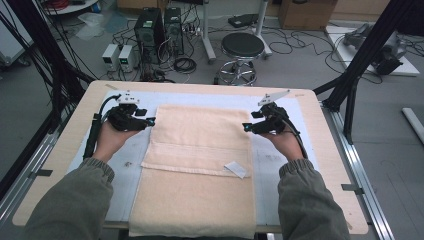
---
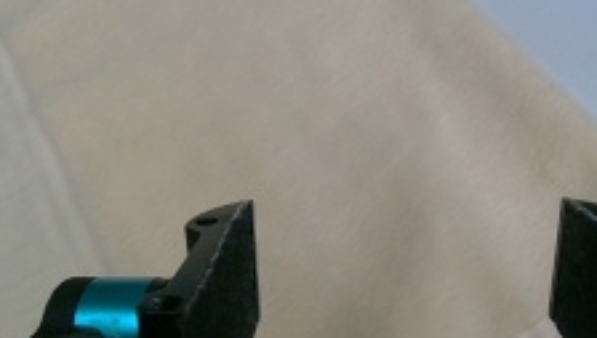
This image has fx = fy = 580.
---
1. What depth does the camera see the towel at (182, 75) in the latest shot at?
The towel at (182, 75) in the latest shot lies at roughly 0.253 m from the camera.
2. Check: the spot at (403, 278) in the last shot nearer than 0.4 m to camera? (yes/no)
Yes
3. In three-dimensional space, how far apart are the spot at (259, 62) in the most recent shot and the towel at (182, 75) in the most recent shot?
The estimated distance from the towel at (182, 75) in the most recent shot to the spot at (259, 62) in the most recent shot is 0.033 m.
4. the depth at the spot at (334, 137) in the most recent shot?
In camera coordinates, the spot at (334, 137) in the most recent shot has a depth of 0.231 m.
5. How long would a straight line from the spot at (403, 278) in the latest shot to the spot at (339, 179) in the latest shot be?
The spot at (339, 179) in the latest shot lies at a distance from the spot at (403, 278) in the latest shot of about 0.046 m.
